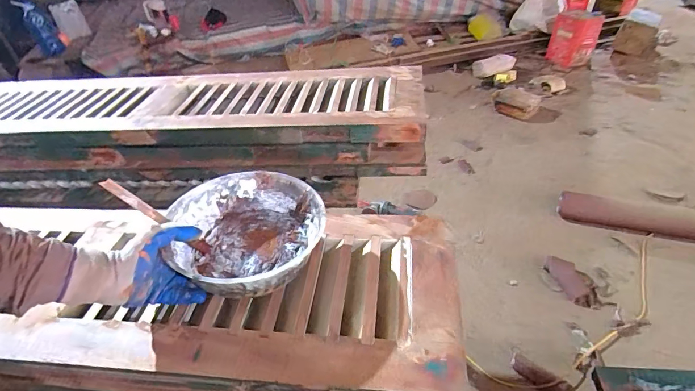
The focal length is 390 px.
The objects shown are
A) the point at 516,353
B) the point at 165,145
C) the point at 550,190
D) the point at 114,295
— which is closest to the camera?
the point at 114,295

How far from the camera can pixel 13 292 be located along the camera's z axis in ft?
1.24

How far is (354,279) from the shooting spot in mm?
550

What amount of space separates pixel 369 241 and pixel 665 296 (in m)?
1.40

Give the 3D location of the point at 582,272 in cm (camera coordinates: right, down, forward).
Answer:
(87.8, 28.8, 146.4)

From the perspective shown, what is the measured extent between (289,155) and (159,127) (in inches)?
11.01

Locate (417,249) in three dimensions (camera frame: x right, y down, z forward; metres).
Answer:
(0.099, 0.077, 0.558)

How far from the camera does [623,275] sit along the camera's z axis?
1462 millimetres

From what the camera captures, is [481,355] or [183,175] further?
[481,355]

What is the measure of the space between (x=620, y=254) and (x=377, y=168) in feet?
4.22

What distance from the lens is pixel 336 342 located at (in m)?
0.45

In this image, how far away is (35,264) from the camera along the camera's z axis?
390 millimetres

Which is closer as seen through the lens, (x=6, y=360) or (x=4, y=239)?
(x=4, y=239)

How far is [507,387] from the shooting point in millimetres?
1184

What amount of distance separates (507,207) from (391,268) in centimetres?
139.9

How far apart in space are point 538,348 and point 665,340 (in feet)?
1.31

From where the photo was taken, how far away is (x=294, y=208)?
1.952 ft

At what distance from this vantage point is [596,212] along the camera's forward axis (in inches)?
67.95

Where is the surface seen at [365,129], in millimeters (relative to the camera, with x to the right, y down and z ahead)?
(35, -128, 759)

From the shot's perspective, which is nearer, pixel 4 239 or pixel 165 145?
pixel 4 239

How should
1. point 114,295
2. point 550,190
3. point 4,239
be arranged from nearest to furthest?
point 4,239 → point 114,295 → point 550,190

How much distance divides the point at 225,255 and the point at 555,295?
1.28 metres

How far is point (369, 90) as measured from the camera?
0.93 metres
